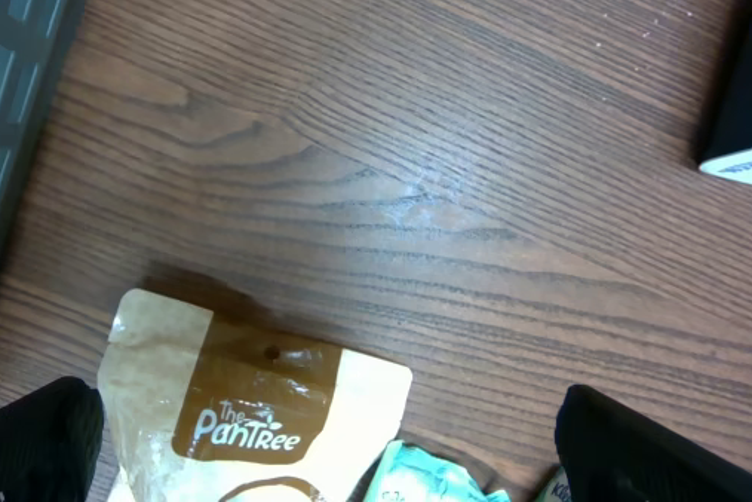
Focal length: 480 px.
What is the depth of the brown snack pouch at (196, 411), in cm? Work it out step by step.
True size ≈ 14.3 cm
Endpoints: (98, 383), (372, 462)
Size in the image = sqrt((372 - 98)^2 + (462 - 383)^2) = 285 px
Distance from the camera = focal length * true size / size in the image = 480 * 14.3 / 285 = 24.1 cm
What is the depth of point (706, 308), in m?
0.271
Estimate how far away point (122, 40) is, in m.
0.238
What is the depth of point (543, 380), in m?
0.270
